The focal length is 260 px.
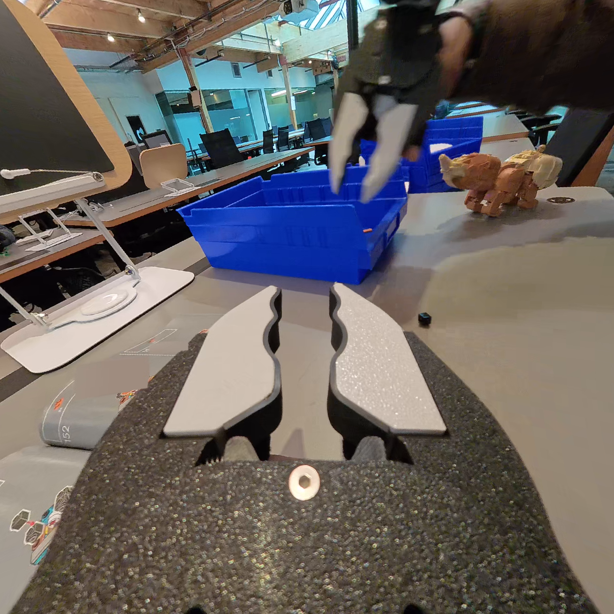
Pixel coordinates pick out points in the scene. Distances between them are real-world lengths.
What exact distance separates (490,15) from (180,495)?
16.23 inches

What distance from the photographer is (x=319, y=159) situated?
415.4 centimetres

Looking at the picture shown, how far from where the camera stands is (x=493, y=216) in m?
0.420

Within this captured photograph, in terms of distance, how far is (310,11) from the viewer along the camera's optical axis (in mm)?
4727

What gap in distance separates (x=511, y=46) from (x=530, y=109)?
0.256 ft

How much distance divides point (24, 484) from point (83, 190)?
0.369 meters

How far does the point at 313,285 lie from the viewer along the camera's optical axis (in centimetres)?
34.4

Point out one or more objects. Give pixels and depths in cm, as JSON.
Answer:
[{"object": "blue bin", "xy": [292, 246], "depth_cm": 33.1}, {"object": "instruction booklet", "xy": [73, 429], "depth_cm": 18.9}]

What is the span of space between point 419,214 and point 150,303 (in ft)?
1.593

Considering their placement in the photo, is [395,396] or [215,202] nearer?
[395,396]

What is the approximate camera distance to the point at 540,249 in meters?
0.323

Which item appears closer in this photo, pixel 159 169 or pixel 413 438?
pixel 413 438

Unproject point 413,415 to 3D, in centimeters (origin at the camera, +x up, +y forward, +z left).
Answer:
(-2.8, 6.6, -2.7)

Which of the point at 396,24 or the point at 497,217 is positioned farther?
the point at 497,217

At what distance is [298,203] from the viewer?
1.660 feet

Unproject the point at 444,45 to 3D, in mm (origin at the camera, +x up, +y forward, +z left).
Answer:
(244, 240, -129)

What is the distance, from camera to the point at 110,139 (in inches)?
15.80

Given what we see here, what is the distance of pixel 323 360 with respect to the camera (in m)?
0.236
